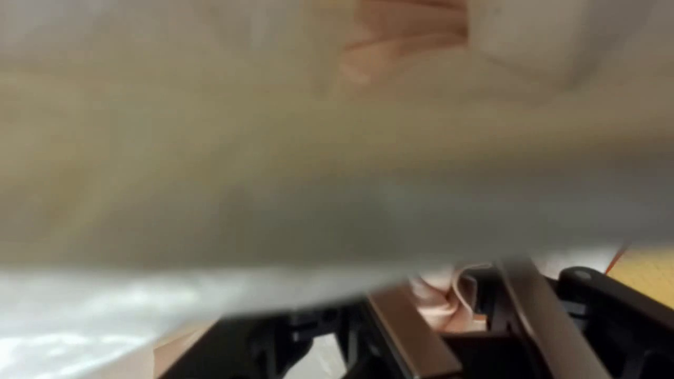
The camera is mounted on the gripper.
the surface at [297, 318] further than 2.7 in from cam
Yes
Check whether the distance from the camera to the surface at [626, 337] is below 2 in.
No
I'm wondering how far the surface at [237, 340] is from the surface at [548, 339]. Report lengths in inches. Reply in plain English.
Just about 3 in.
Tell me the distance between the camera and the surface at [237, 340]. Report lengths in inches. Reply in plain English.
It's roughly 3 in from the lens.
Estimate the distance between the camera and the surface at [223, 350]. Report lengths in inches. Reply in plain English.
Roughly 3 in.
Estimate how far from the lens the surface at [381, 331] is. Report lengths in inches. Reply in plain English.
3 in or so.
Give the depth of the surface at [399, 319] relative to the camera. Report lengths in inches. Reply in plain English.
4 in.
